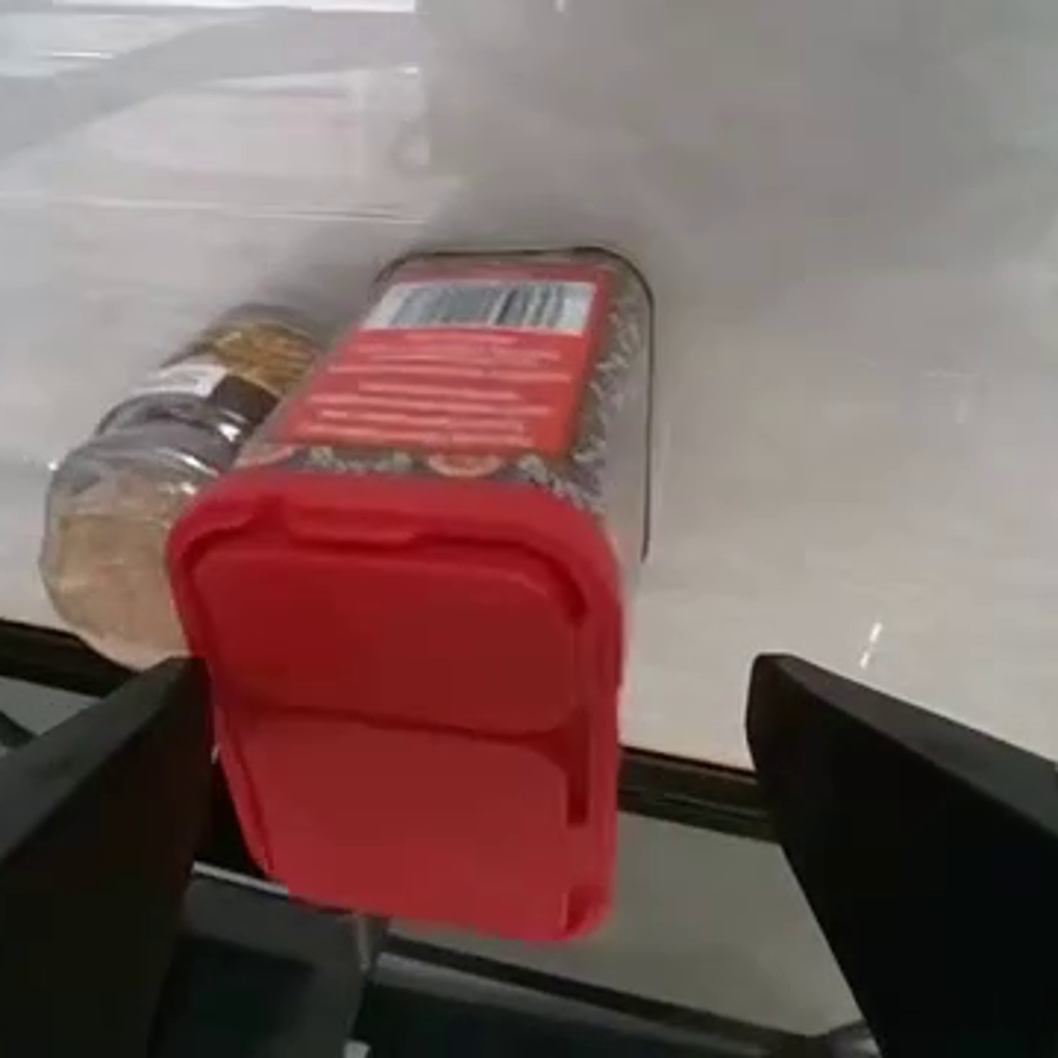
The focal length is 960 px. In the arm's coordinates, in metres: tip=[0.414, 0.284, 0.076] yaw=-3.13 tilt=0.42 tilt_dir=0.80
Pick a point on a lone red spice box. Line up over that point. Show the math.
Lone red spice box: pixel (421, 636)
Where the gripper would land: (492, 692)
Error right in the picture ≈ -0.006 m
Error up in the picture ≈ 0.014 m
Picture right, in the arm's axes = (cos(yaw), sin(yaw)) = (cos(-3.13), sin(-3.13)) = (-1.000, -0.012)
Picture up, in the arm's axes = (-sin(yaw), cos(yaw)) = (0.012, -1.000)
Move = error right × picture right + error up × picture up = -0.006 × (-1.000, -0.012) + 0.014 × (0.012, -1.000) = (0.006, -0.014) m
Goal = tip + move = (0.414, 0.284) + (0.006, -0.014) = (0.420, 0.270) m
Distance to move = √(0.006² + (-0.014)²) = 0.015 m
Already lined up (within 0.02 m)? 0.015 < 0.02, so yes
